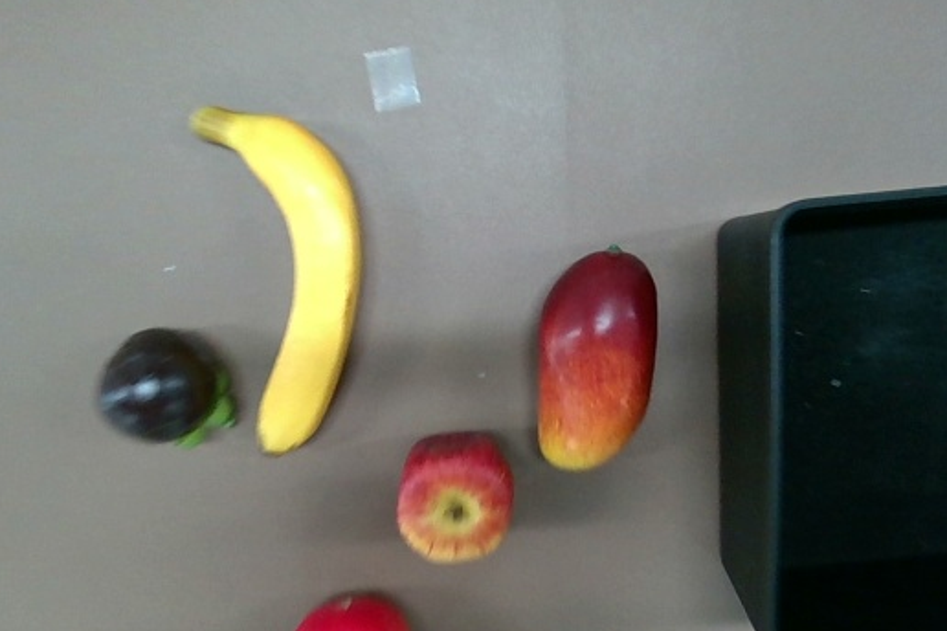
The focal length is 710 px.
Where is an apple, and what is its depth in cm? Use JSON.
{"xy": [456, 496], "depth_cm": 37.6}
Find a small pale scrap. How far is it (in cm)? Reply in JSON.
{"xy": [389, 65], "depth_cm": 37.7}
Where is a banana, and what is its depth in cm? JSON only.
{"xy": [289, 160], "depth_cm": 36.1}
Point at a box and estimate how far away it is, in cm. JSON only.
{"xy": [887, 320], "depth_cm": 41.4}
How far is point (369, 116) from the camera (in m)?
0.383
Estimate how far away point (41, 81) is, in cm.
37.5
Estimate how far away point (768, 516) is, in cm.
34.6
